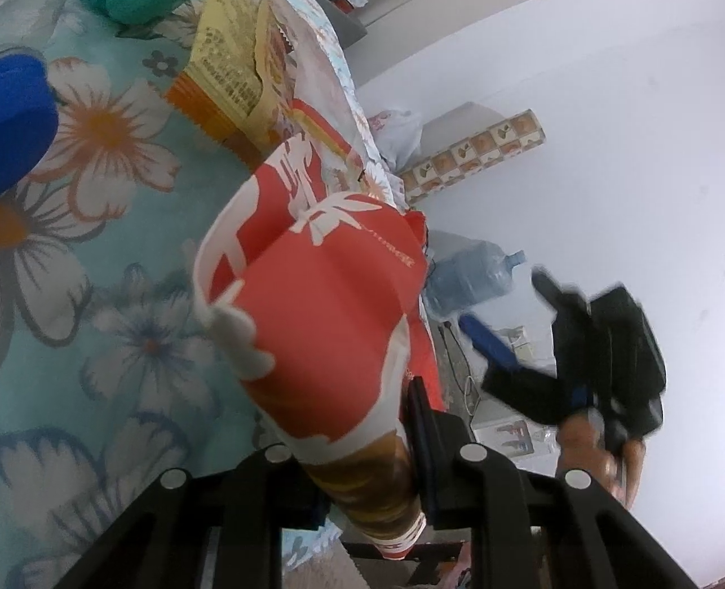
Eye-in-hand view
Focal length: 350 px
- the spot at (326,568) camera depth: 18.2 cm.
- the spot at (529,121) depth value: 121.1 cm.
- range to the spot at (538,482): 6.9 cm.
- distance camera to the spot at (595,168): 126.7 cm.
- far object the spot at (189,253) vs the spot at (524,241): The spot at (524,241).
- the spot at (125,264) depth (from camera): 7.6 cm.
